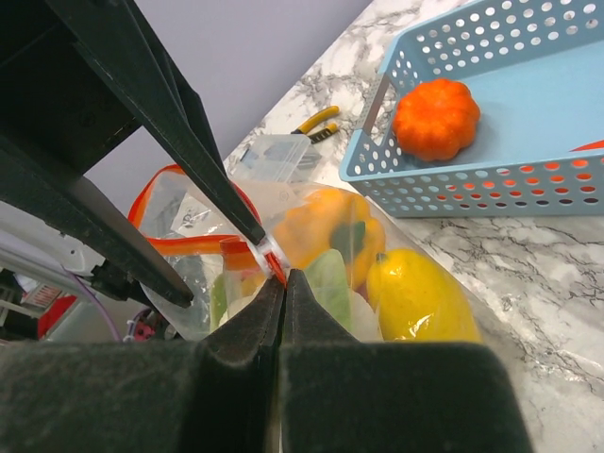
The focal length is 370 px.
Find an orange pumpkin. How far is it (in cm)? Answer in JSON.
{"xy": [437, 117], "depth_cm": 35.3}
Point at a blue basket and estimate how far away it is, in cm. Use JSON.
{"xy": [527, 57], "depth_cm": 38.2}
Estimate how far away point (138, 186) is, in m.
0.80
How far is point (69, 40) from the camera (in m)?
0.12
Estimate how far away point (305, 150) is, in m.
0.52
